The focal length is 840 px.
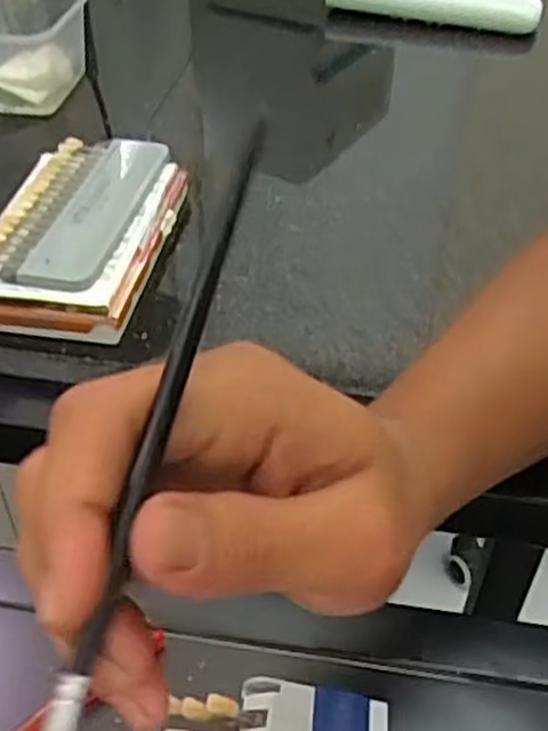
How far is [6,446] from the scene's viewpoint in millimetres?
418

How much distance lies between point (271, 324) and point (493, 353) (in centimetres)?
14.9

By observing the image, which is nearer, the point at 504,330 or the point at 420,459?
the point at 420,459

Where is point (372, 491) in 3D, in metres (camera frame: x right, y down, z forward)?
(0.025, 0.032, 0.215)

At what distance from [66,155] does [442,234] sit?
9.13 inches

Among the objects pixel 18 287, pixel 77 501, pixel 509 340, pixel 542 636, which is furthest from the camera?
pixel 18 287

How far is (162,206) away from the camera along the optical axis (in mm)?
495

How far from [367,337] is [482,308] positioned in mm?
98

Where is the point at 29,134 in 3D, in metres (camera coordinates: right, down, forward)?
(-0.185, -0.174, 0.645)

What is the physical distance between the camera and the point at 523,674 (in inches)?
14.56

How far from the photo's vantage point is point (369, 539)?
20.9cm

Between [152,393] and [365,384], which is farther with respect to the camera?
[365,384]

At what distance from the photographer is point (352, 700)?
1.109 feet

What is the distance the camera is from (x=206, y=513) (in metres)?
0.19

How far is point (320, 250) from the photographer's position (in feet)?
1.62

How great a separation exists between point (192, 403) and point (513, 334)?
0.17 meters

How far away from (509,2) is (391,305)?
440 mm

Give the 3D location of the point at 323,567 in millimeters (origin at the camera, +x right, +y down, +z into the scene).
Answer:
(12, 50, 205)

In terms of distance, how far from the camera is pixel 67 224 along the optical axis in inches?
18.09

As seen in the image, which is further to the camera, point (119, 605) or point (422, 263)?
point (422, 263)

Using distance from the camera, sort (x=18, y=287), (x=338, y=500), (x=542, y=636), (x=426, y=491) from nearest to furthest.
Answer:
(x=338, y=500)
(x=426, y=491)
(x=542, y=636)
(x=18, y=287)

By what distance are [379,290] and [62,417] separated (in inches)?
11.92

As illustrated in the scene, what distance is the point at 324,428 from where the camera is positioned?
21.8cm
